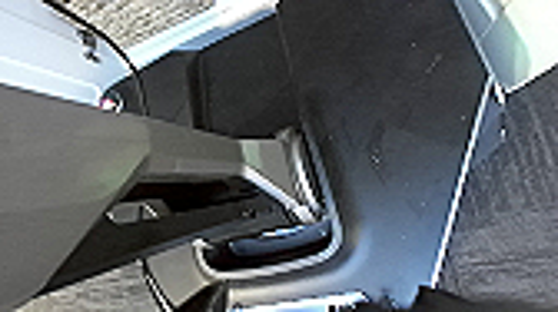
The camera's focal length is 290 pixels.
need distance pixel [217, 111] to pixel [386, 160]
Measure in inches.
roughly 11.9in
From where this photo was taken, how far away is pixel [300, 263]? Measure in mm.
Depth: 370mm.
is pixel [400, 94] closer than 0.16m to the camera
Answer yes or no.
No.
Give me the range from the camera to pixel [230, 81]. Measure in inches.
I'd estimate 21.0in.
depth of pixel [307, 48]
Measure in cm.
Depth: 44.6cm.
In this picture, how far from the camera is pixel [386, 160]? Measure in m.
Close to 0.376m.
